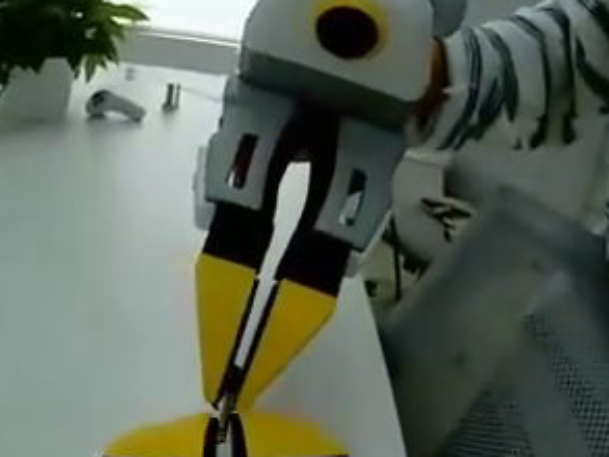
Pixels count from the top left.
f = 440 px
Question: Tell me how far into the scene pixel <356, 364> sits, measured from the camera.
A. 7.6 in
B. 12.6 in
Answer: B. 12.6 in

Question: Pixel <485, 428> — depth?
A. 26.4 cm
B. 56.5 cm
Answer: A. 26.4 cm

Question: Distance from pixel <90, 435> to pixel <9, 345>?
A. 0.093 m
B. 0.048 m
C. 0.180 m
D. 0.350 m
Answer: A. 0.093 m

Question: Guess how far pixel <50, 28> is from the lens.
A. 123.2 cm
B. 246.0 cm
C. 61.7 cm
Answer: C. 61.7 cm

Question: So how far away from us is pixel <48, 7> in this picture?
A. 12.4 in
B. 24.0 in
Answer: B. 24.0 in

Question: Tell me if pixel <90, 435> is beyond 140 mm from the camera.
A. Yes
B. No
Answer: A. Yes

